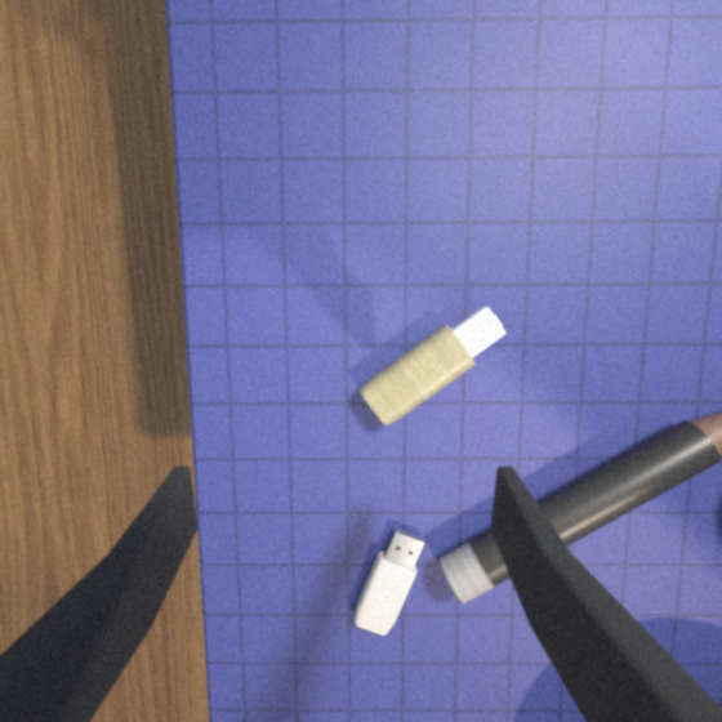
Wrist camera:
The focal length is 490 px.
Which object, the spot at pixel <31, 281> or the marker located at <597, 498>, has more distance to the camera? spot at pixel <31, 281>
Which object, the plug located at <429, 365> or the spot at pixel <320, 678>, has more distance to the camera? spot at pixel <320, 678>
Which object, the spot at pixel <145, 99> or the spot at pixel <607, 546>, has more distance to the camera? spot at pixel <145, 99>
Which object, the spot at pixel <526, 128> or the spot at pixel <89, 555>, has more distance to the camera? spot at pixel <89, 555>
the depth at the spot at pixel <618, 414>? Report lengths in centimetres. A rough figure will do. Digits only. 19
The spot at pixel <89, 555> is how far from the marker located at <597, 498>? Report lengths in centimetres. A rough figure will do. Digits only. 95
Measure the straight-line distance from the plug located at <429, 365> to the spot at pixel <145, 99>. Report lengths in centimetres. A rough figure will do. Digits only. 80
